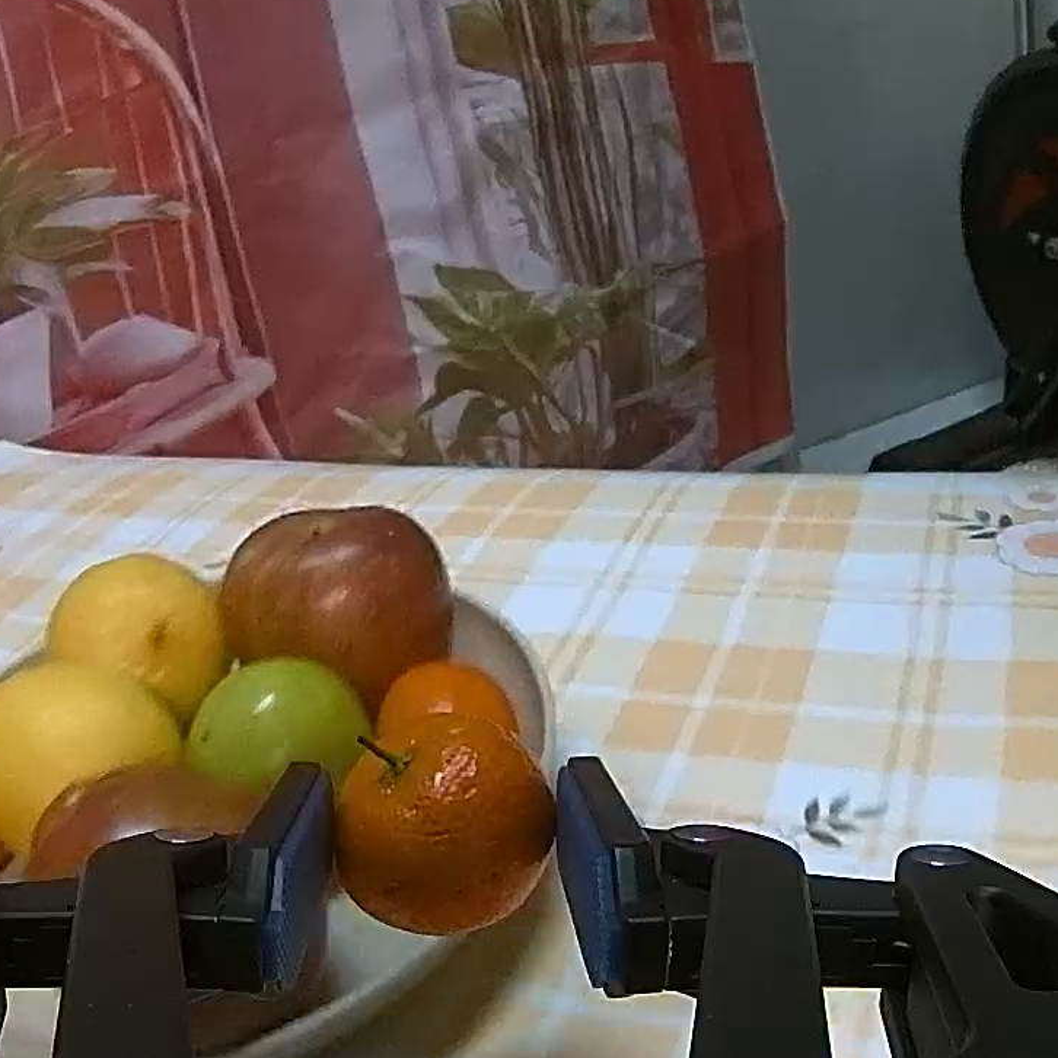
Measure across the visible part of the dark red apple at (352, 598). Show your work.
Actual span ≈ 6.4 cm
Opposite edges: (237, 552), (450, 638)
Span in pixels = √((450 - 237)² + (638 - 552)²) = 230 px
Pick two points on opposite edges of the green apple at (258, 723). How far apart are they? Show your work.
Actual span ≈ 4.3 cm
Opposite edges: (190, 730), (366, 713)
Span in pixels = √((366 - 190)² + (730 - 713)²) = 177 px
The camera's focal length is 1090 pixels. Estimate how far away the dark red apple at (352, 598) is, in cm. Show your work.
Distance from the camera = focal length · actual span / span in pixels = 1090 · 6.4 / 230 = 30.3 cm
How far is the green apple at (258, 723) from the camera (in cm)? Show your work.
Distance from the camera = focal length · actual span / span in pixels = 1090 · 4.3 / 177 = 26.5 cm
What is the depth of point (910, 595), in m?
0.312
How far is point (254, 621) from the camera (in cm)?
28.7
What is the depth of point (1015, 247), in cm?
119.6
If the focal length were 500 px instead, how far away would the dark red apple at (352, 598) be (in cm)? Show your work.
Distance from the camera = focal length · actual span / span in pixels = 500 · 6.4 / 230 = 13.9 cm
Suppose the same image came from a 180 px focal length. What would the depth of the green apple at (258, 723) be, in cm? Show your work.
Distance from the camera = focal length · actual span / span in pixels = 180 · 4.3 / 177 = 4.4 cm
